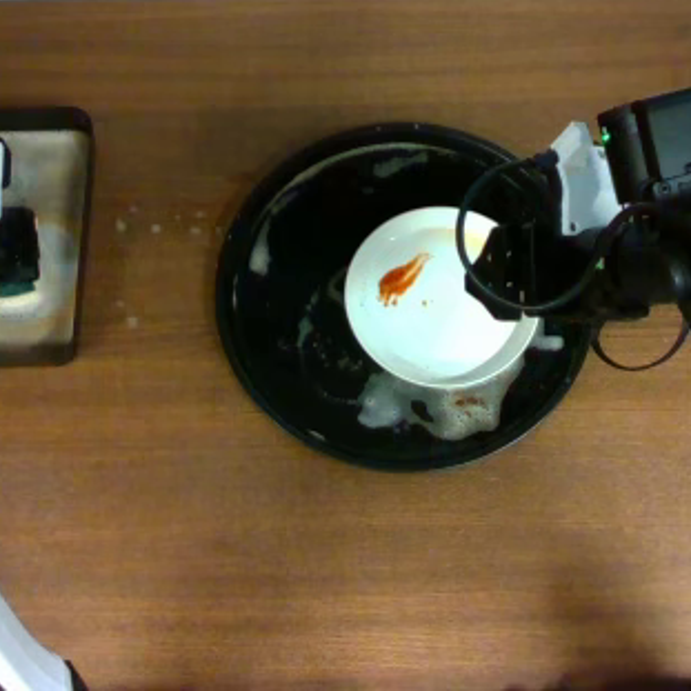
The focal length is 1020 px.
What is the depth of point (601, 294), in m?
0.664
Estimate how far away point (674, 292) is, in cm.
54.3
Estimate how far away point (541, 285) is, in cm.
67.7
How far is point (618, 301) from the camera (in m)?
0.658
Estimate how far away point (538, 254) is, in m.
0.679
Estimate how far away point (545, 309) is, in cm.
67.7
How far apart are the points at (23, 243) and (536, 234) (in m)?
0.451
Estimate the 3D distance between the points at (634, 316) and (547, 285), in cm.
7.9
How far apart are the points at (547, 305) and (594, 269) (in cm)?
4.0
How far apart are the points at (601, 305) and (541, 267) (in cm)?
4.7
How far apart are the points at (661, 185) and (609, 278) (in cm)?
8.5
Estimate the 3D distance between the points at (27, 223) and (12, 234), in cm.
1.6
